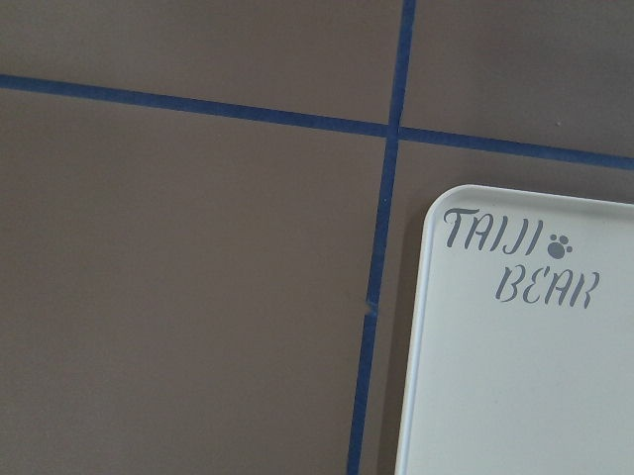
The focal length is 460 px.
| sensor-to-point at 374,86 distance | 35 cm. |
| 3D dist the point at 374,86 to the point at 477,240 | 14 cm. |
| the point at 60,342 observed depth | 34 cm. |
| measured distance the point at 598,234 to the point at 423,20 | 21 cm. |
| camera depth of the point at 130,29 | 34 cm. |
| the point at 598,234 camera range | 36 cm. |
| camera depth of the point at 581,292 | 36 cm. |
| the point at 477,240 observed depth | 35 cm. |
